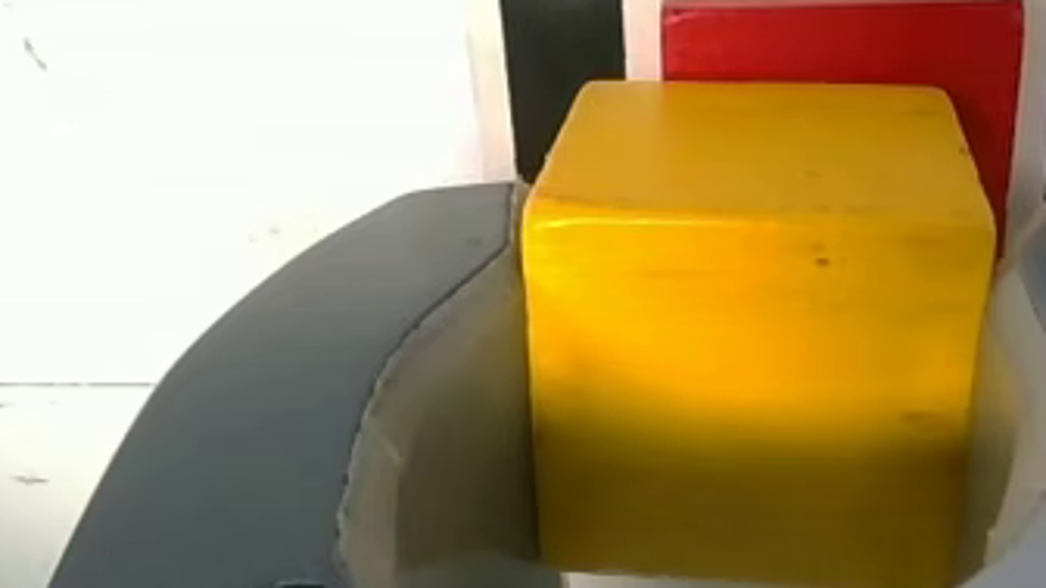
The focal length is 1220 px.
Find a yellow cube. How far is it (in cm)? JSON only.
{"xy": [758, 374], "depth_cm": 10.6}
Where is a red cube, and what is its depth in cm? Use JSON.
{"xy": [845, 51], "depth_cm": 13.4}
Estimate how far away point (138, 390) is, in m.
0.221
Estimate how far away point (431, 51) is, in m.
0.185
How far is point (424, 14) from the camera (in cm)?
18.3
